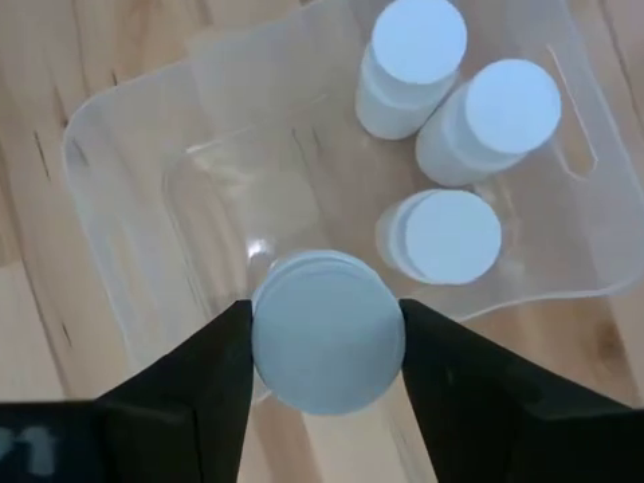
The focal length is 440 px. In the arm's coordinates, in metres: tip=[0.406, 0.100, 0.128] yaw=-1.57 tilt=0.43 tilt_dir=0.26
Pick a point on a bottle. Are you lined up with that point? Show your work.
Bottle: pixel (417, 44)
Where the gripper would land: (331, 321)
Error right in the picture ≈ 0.032 m
Error up in the picture ≈ 0.098 m
Picture right, in the arm's axes = (cos(yaw), sin(yaw)) = (cos(-1.57), sin(-1.57)) = (0.001, -1.000)
Picture up, in the arm's axes = (-sin(yaw), cos(yaw)) = (1.000, 0.001)
Move = error right × picture right + error up × picture up = 0.032 × (0.001, -1.000) + 0.098 × (1.000, 0.001) = (0.098, -0.032) m
Target = tip + move = (0.406, 0.100) + (0.098, -0.032) = (0.504, 0.068) m
Length of the move = √(0.098² + (-0.032)²) = 0.103 m
Lined up (within 0.02 m)? 0.103 ≥ 0.02, so no
